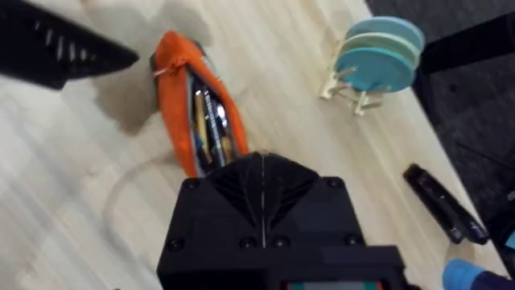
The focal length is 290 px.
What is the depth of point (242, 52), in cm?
45.9
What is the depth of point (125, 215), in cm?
41.3
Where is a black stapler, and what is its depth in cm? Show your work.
Location: (442, 205)
Edge pixels: (405, 171), (477, 243)
Span in pixels = √((477 − 405)² + (243 − 171)²) = 102 px
True span ≈ 17.4 cm
Distance = focal length × true span / span in pixels = 290 × 17.4 / 102 = 49.5 cm
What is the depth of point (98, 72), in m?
0.211
